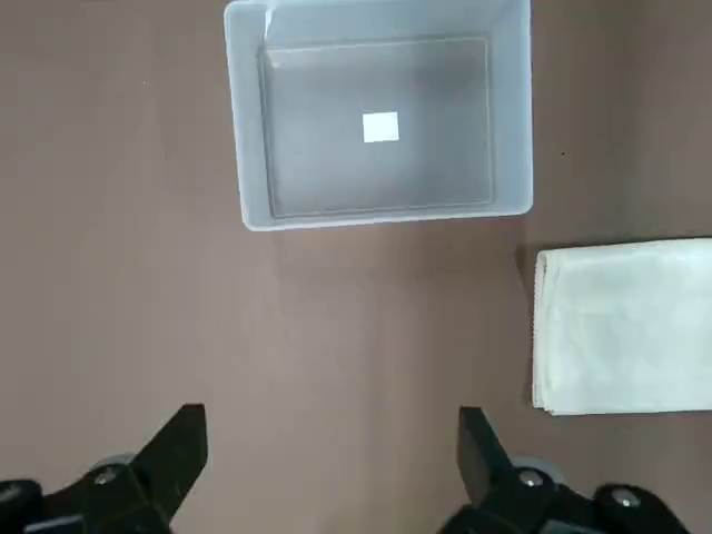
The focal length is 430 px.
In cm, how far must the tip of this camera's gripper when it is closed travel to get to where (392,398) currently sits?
47.2

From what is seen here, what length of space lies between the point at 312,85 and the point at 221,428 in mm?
487

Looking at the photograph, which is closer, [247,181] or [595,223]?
[247,181]

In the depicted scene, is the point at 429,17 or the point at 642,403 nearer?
the point at 429,17

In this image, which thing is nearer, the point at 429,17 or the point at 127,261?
the point at 429,17

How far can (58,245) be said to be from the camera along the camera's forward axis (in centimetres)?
57.8

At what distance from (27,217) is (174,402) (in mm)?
318

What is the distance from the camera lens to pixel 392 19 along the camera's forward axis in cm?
50.2

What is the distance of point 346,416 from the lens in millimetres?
611

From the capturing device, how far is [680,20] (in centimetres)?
54.1

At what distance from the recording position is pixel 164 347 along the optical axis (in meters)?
0.598

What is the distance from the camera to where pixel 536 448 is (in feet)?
2.020

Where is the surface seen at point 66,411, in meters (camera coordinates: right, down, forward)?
(-0.416, 0.197, 0.610)

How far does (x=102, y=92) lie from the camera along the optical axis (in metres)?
0.552

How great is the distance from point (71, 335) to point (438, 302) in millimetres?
510

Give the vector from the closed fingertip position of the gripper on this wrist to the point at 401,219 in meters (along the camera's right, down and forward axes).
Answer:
(0.056, -0.110, 0.328)

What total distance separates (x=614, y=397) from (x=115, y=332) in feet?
2.274

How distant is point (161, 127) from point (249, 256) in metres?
0.201

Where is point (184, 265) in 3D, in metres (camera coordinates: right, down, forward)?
(-0.235, -0.011, 0.582)

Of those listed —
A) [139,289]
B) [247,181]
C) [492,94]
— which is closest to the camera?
[247,181]

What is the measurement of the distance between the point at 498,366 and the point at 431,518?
249mm

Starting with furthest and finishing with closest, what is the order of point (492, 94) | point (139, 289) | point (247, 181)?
point (139, 289), point (492, 94), point (247, 181)

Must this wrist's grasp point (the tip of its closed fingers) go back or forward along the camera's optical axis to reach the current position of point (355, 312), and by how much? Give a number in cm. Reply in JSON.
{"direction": "forward", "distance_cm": 43.5}

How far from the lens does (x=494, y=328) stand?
595 millimetres

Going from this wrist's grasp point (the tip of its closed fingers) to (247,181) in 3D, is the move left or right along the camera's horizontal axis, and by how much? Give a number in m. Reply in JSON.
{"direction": "left", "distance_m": 0.119}

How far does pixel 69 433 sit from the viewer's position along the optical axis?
61.4 cm

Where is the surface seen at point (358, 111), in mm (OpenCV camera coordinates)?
(1, -209, 557)
